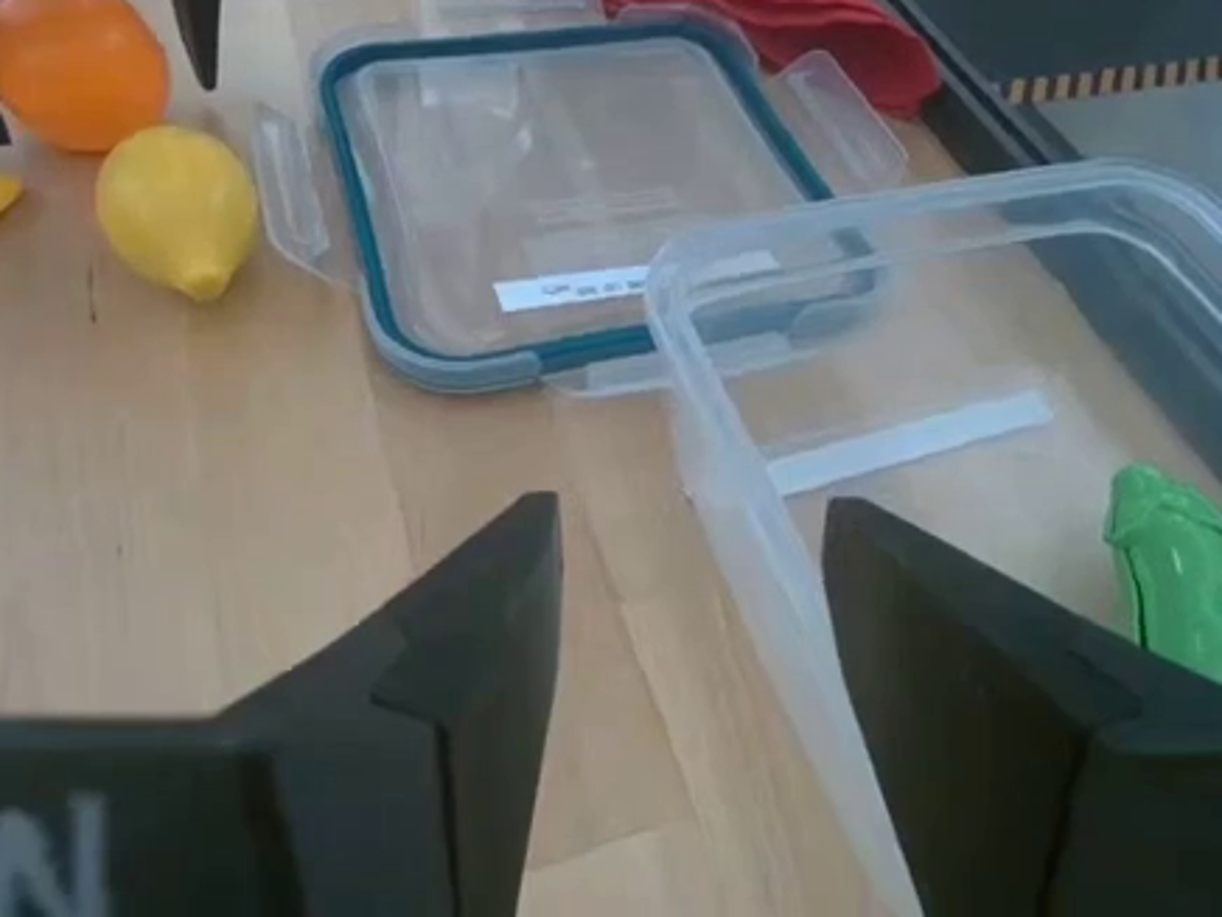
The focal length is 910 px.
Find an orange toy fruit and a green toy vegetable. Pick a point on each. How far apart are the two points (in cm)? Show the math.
Orange toy fruit: pixel (65, 43), depth: about 27.7 cm
Green toy vegetable: pixel (1195, 609), depth: about 21.3 cm
Difference across the image: about 34.3 cm
Depth difference = 27.7 - 21.3 = 6.4 cm
Distance = sqrt(difference across the image^2 + depth difference^2) = sqrt(34.3^2 + 6.4^2) = 34.9 cm
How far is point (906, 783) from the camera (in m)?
0.09
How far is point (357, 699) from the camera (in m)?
0.06
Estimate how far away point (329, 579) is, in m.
0.23
